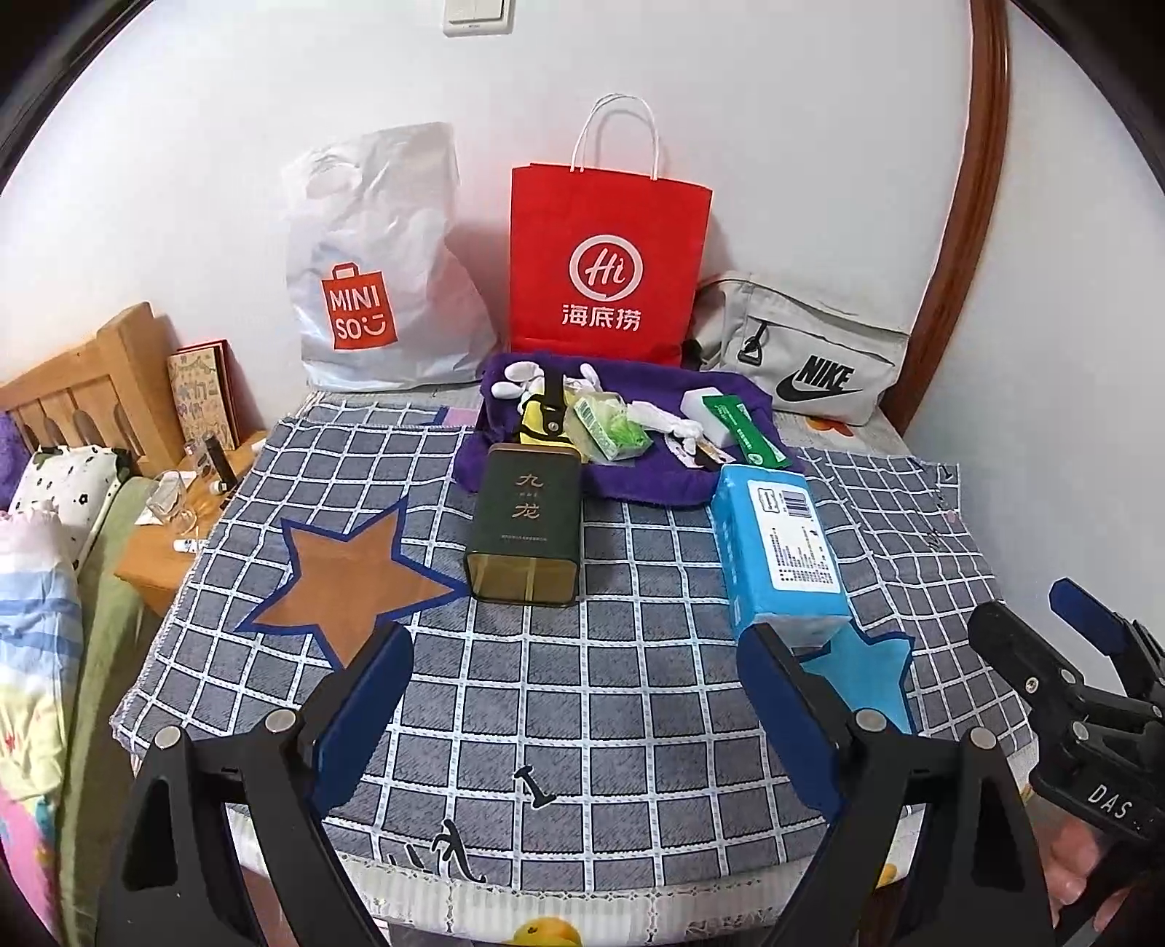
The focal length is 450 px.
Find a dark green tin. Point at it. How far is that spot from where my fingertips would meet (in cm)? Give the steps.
Where the fingertips would meet: at (574, 623), depth ≈ 13.1 cm
Dark green tin: at (525, 525), depth ≈ 31.4 cm
Ahead = object depth − fingertip depth = 31.4 − 13.1 = 18.3 cm
Right of the fingertips ≈ -3.5 cm
Down from the fingertips ≈ -2.1 cm
Total distance = √(ahead² + right² + down²) = √(18.3² + (-3.5)² + (-2.1)²) = 18.7 cm
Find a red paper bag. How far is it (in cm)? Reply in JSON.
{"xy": [608, 263], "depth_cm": 46.8}
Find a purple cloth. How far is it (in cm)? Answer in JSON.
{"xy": [641, 488], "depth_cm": 40.6}
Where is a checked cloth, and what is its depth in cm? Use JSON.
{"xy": [641, 699], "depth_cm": 29.3}
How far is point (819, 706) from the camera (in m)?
0.07
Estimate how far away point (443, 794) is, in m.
0.23
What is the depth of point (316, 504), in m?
0.39
